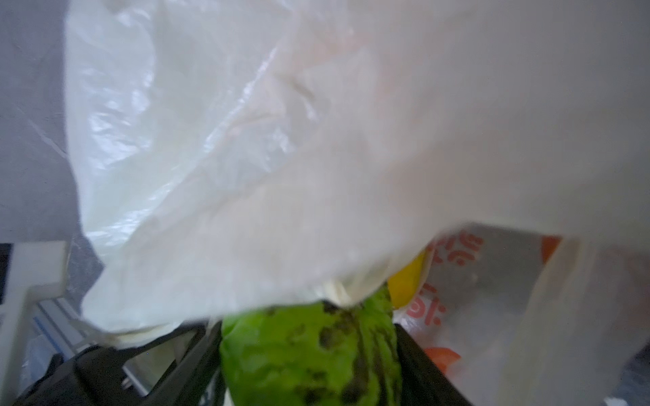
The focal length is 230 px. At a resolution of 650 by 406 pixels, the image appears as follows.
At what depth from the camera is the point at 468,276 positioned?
0.140m

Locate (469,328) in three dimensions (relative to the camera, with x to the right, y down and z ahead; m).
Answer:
(0.097, 0.072, 0.139)

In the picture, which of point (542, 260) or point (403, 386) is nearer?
point (403, 386)

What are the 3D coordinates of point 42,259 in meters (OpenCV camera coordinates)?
(-0.138, 0.027, 0.116)

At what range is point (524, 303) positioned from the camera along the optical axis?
0.423 ft

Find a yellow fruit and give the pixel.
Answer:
[406,283]

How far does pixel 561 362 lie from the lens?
122 mm

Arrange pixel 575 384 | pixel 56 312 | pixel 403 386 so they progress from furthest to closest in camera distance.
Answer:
pixel 56 312, pixel 575 384, pixel 403 386

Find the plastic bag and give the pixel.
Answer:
(281,158)

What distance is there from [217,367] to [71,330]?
41.0 centimetres

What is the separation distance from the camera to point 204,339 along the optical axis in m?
0.081

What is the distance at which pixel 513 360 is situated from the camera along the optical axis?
13.0 centimetres

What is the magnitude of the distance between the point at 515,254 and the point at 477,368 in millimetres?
68

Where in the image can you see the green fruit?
[305, 359]

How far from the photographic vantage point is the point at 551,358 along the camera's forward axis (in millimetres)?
123

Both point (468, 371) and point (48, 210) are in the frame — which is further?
point (48, 210)

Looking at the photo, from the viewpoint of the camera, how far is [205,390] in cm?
6.9

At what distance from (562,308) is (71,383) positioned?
25.3cm

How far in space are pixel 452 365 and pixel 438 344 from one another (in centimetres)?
1.2

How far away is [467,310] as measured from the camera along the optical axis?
13.9cm
